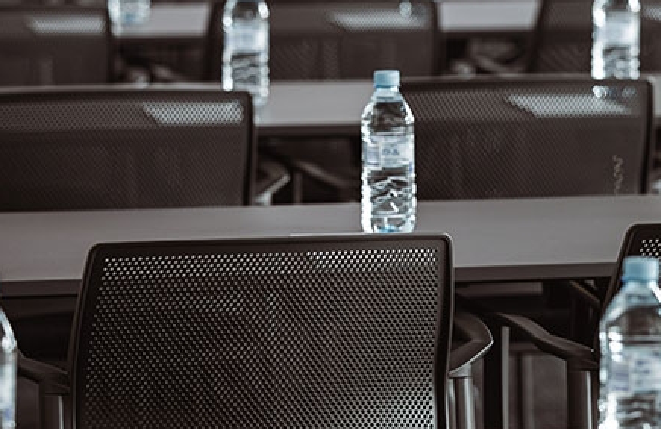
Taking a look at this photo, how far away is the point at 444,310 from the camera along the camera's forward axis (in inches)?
139

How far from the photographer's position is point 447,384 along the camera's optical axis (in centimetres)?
357

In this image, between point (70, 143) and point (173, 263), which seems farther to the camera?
point (70, 143)

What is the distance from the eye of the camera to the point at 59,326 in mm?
4748

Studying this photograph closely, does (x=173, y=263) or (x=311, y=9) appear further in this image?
(x=311, y=9)

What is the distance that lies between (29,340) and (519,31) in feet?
10.1

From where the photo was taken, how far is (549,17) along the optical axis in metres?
6.78

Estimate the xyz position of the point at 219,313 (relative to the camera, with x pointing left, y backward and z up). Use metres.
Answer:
(0.16, -3.48, -0.14)

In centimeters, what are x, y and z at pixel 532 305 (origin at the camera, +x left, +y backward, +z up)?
(-42, -492, -19)

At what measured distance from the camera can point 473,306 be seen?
4.66 meters

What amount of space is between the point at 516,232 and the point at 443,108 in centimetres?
67

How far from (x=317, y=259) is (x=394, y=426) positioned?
29 cm

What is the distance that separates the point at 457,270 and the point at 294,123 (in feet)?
5.35

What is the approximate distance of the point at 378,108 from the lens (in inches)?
185

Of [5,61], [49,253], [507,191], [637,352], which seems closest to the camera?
[637,352]

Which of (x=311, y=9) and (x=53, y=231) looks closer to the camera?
(x=53, y=231)

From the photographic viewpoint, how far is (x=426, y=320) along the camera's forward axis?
3.52 m

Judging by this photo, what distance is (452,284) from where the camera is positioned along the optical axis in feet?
11.7

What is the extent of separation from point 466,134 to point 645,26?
199 cm

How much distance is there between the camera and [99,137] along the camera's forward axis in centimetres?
474

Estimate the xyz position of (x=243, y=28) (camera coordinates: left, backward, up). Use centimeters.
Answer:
(24, -647, 51)

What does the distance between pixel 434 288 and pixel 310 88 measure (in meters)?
2.65

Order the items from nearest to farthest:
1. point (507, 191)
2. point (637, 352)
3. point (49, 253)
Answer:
point (637, 352)
point (49, 253)
point (507, 191)
